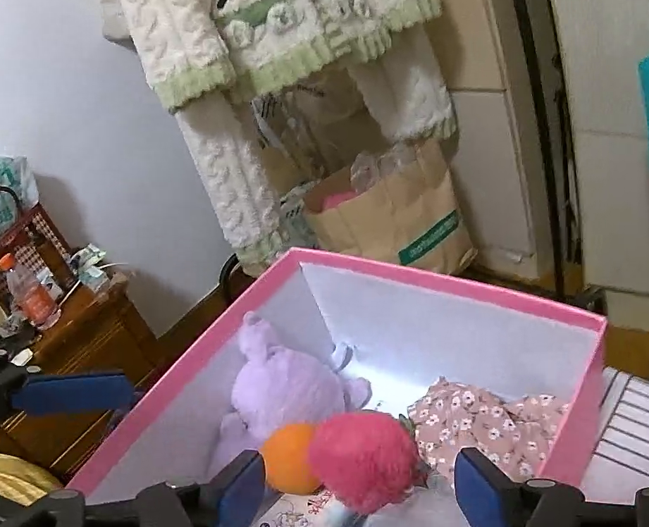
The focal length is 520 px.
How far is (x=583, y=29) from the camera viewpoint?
74.7 cm

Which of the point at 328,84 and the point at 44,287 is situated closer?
the point at 44,287

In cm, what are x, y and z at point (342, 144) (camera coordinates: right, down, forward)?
(4.5, -31.2, 135.7)

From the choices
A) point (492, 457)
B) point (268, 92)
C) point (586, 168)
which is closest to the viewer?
point (492, 457)

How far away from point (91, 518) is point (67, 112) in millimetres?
1352

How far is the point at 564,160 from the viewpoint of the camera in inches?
38.10

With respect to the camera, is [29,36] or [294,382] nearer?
[294,382]

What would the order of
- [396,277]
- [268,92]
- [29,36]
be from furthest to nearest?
[29,36]
[268,92]
[396,277]

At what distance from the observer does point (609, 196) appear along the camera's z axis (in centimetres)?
91.3

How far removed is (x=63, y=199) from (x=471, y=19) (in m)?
1.053

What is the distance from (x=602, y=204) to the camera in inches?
36.75

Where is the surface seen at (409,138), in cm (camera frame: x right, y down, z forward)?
(18.2, -28.0, 113.3)

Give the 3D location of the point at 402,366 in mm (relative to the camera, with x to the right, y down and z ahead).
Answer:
(52, 70, 349)

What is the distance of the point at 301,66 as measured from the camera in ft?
2.693

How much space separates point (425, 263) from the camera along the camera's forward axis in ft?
3.616

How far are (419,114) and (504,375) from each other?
0.920 metres

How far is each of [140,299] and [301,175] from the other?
0.575 metres

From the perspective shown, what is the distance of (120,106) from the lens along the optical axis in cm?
129.2

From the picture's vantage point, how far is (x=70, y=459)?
3.244 feet

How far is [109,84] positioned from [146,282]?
568 mm

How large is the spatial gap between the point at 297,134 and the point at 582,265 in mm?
822

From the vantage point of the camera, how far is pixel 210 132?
0.857 m
